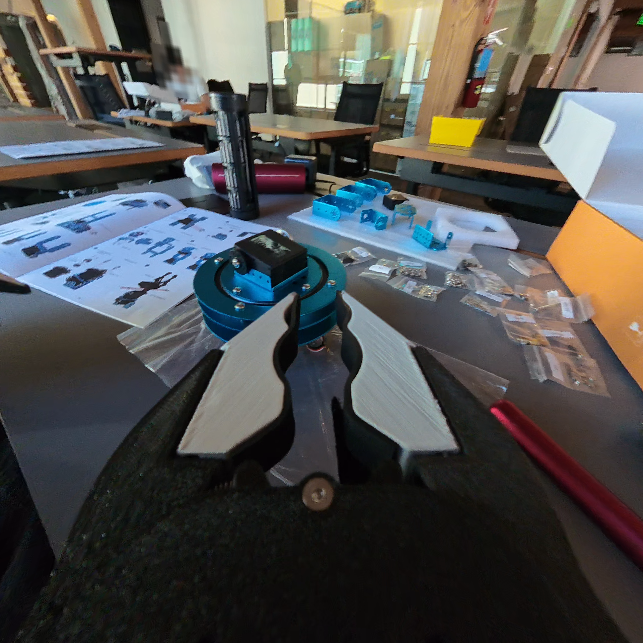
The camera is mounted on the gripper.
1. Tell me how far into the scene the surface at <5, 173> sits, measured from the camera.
approximately 719 millimeters
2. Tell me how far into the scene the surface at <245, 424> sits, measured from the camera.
approximately 69 millimeters
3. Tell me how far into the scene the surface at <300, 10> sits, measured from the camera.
approximately 3825 millimeters
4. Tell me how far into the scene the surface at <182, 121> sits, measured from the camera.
approximately 2295 millimeters
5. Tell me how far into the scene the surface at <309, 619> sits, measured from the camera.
approximately 38 millimeters
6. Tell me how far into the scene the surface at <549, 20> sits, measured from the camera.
approximately 3515 millimeters
